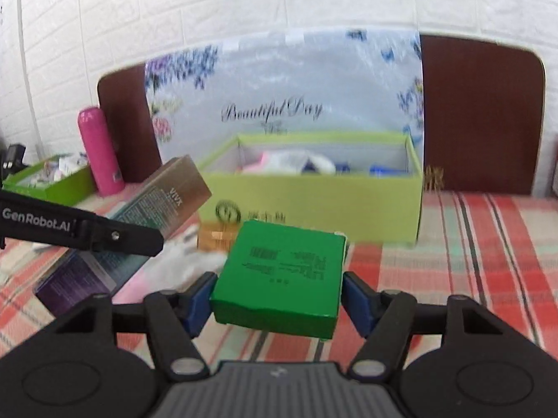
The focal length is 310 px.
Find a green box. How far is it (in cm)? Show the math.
Position in the image: (280, 279)
Edges: (223, 269), (340, 288)
Apparent size = sqrt((340 - 223)**2 + (288 - 269)**2) = 119 px
Actual size ~ 5.3 cm
Depth = focal length * actual size / apparent size = 310 * 5.3 / 119 = 13.8 cm
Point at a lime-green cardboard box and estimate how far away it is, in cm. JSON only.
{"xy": [368, 208], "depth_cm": 32.7}
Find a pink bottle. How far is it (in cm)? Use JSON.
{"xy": [93, 125], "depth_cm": 54.1}
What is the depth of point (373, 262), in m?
0.323
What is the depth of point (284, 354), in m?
0.234
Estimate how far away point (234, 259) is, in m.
0.141
